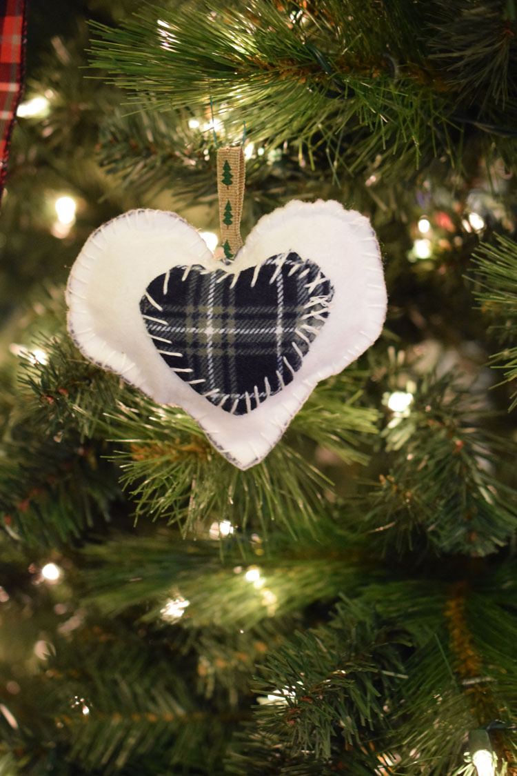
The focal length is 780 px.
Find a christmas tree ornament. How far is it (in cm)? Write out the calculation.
Pixel: (229, 310)
Opposite edges: (69, 319), (385, 303)
Span in the image = √((385 − 69)² + (319 − 303)²) = 316 px
True span ≈ 10.9 cm
Distance from the camera = focal length × true span / span in the image = 780 × 10.9 / 316 = 26.9 cm
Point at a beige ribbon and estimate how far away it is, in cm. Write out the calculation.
Pixel: (230, 197)
Opposite edges: (230, 148), (230, 259)
Span in the image = 259 − 148 = 111 px
True span ≈ 3.9 cm
Distance from the camera = focal length × true span / span in the image = 780 × 3.9 / 111 = 27.4 cm
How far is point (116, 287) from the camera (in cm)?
26.8
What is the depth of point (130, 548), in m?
0.360
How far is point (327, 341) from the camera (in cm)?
26.6
